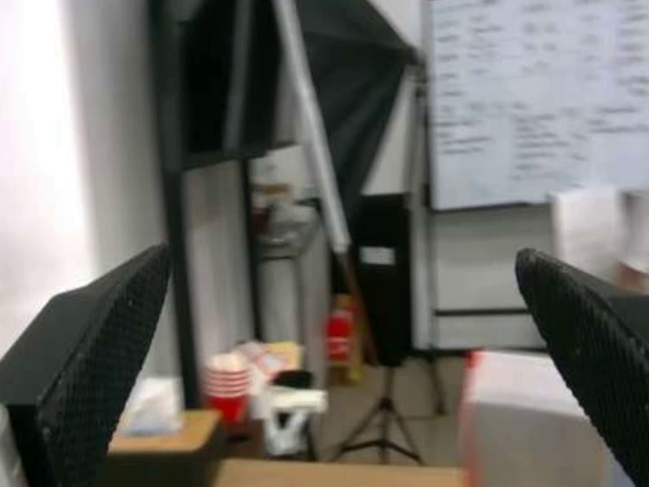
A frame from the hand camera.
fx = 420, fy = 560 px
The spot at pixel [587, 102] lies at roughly 2.19 m from the camera.
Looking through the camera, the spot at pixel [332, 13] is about 1.15 m away.
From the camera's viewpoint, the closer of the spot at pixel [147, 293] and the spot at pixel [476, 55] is the spot at pixel [147, 293].
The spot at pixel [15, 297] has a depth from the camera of 0.75 m.
